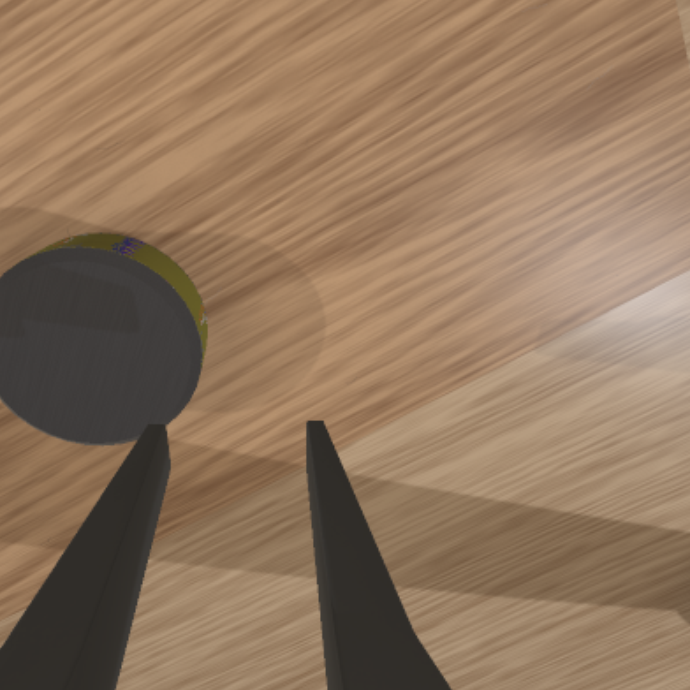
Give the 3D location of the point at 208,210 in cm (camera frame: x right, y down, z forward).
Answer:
(-5.8, -5.7, 19.0)

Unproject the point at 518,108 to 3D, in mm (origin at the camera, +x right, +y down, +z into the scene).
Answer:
(70, -98, 198)

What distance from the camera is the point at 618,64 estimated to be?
0.651ft

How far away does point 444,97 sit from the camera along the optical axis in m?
0.190

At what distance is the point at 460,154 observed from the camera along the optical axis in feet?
0.659

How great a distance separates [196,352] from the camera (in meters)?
0.180

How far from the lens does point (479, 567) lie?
0.308 metres

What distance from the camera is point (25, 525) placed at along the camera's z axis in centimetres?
23.7

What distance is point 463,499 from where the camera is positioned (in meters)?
0.283

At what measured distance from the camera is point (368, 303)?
22.1cm
